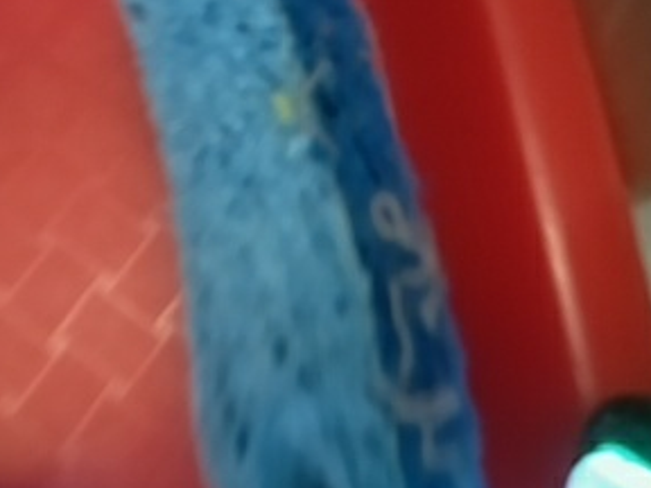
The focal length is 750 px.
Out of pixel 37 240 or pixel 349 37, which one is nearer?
pixel 349 37

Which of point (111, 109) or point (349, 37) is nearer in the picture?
point (349, 37)

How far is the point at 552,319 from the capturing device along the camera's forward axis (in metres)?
0.07

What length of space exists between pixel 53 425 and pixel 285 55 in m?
0.05

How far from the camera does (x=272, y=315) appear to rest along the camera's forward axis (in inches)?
2.27

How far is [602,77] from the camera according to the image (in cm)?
7.8

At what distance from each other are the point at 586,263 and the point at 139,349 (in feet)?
0.16

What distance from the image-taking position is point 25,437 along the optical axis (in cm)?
7.8

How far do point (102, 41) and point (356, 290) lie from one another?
0.05 meters

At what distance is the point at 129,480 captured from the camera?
0.258 feet

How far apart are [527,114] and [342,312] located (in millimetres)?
31

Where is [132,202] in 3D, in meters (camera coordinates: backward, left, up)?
(-0.086, 0.022, 0.005)

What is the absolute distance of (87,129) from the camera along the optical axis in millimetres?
87

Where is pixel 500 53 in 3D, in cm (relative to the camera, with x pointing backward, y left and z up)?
(-7.7, -1.8, 1.9)

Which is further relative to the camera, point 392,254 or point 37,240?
point 37,240

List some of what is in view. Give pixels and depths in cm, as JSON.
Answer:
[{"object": "blue sponge", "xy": [308, 265], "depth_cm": 5.8}]

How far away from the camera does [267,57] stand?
61 millimetres

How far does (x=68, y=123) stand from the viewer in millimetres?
87
